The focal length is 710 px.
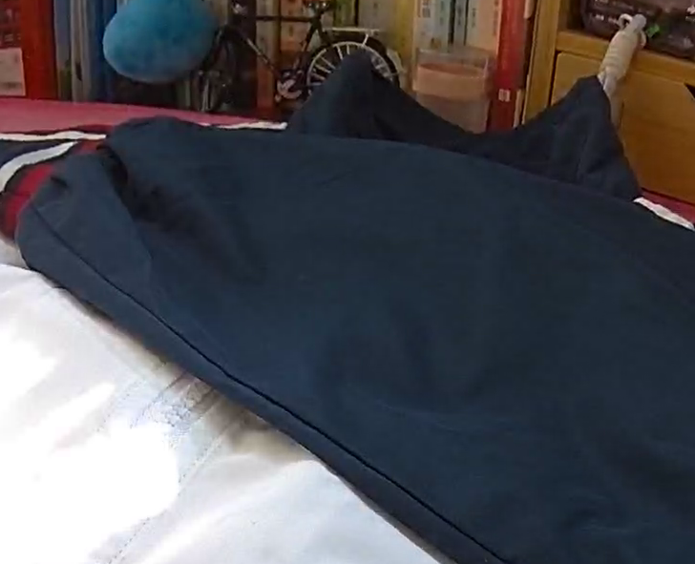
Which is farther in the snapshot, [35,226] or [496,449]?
[35,226]

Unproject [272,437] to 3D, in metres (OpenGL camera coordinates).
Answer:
(-0.018, -0.037, -0.169)

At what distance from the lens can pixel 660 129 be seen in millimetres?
379

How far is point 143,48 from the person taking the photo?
1.520ft

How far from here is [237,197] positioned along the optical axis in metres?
0.292

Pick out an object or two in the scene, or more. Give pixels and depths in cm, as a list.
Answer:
- navy sleeve [523, 344]: 20.8 cm
- model bicycle [305, 51]: 48.1 cm

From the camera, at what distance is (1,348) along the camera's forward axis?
0.642ft

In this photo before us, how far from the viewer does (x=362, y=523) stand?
0.148 meters

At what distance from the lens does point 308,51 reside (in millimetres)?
481

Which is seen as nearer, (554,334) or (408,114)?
(554,334)

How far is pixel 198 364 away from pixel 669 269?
171 millimetres

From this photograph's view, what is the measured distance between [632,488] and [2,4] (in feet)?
1.895

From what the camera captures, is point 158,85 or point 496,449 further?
point 158,85

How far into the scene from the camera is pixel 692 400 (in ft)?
0.625

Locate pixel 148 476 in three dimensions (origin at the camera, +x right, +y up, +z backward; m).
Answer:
(-0.046, -0.044, -0.154)

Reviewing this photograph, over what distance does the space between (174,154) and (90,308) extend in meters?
0.110

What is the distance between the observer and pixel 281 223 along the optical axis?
10.90 inches

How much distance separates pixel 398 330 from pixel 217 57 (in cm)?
34.9
